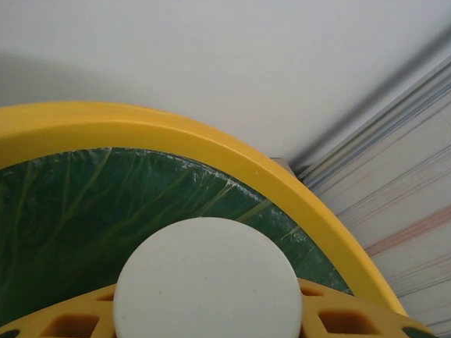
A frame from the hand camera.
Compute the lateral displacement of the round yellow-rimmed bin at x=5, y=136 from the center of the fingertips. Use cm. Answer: left 7.2
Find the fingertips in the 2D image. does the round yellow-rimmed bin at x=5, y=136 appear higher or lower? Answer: higher
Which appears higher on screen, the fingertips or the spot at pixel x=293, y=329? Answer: the fingertips
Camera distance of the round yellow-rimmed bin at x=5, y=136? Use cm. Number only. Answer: 10.7
